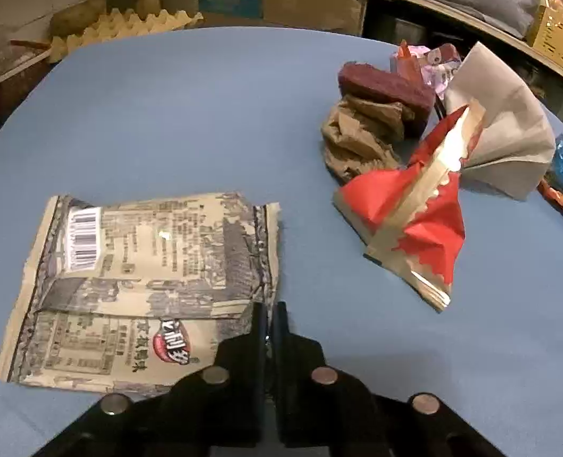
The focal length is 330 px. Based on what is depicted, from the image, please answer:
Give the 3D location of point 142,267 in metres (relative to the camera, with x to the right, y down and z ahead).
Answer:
(-0.059, 0.017, 0.130)

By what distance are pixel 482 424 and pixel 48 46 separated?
23.43 inches

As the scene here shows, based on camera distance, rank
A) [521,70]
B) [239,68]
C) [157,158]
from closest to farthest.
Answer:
[157,158] → [239,68] → [521,70]

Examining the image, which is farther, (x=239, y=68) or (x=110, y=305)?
(x=239, y=68)

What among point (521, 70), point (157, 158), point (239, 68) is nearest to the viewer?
point (157, 158)

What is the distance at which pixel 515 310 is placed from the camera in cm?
14.5

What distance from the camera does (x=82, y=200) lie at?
6.44 inches

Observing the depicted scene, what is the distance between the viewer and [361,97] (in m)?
0.181

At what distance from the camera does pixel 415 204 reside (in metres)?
0.132

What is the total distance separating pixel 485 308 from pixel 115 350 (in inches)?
6.95

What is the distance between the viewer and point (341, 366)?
0.123m

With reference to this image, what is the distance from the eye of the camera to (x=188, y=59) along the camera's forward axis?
0.294 meters

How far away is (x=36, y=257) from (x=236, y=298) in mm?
104

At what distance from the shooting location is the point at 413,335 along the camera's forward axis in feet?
0.439

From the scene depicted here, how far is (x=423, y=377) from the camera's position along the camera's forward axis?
121mm

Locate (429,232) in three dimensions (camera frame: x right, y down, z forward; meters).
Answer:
(0.065, 0.002, 0.135)

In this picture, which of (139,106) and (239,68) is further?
(239,68)

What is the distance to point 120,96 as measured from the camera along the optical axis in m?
0.241

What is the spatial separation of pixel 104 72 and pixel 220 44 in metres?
0.132

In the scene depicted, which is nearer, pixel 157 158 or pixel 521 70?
pixel 157 158

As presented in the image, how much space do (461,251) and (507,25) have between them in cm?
84.2

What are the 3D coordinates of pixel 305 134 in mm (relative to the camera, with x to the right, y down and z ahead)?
(17, -65, 221)

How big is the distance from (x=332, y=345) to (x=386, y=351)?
0.024m
